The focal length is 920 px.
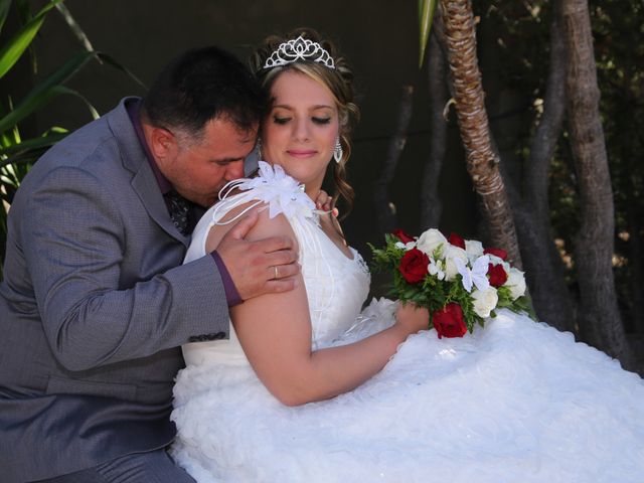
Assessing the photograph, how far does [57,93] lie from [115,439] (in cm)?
198

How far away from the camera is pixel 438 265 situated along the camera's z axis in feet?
8.98

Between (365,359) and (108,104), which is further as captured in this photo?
(108,104)

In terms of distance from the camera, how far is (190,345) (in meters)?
2.77

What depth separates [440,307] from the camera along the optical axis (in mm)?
2730

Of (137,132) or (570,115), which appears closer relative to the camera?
(137,132)

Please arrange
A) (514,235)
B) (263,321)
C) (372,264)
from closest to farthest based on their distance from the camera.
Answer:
(263,321) < (372,264) < (514,235)

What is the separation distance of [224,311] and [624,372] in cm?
121

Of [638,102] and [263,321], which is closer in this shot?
[263,321]

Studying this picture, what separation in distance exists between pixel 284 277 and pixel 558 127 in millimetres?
2733

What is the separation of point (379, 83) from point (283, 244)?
4.03 metres

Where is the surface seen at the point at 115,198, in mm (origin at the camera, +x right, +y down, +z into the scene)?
(-575, -119, 2566)

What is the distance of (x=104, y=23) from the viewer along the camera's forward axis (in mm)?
5652

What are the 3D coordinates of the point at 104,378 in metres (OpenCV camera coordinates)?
(-0.63, 0.40, 2.66)

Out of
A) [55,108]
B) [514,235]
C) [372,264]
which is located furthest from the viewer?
[55,108]

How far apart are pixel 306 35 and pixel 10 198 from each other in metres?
1.92

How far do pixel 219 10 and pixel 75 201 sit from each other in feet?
12.0

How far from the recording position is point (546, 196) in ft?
16.3

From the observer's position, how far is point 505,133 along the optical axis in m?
6.67

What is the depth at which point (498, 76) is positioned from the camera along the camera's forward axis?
257 inches

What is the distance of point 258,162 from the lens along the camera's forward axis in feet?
9.71

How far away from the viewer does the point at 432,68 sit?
4.98 meters

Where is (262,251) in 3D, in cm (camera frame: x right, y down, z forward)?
(-17, 3, 255)
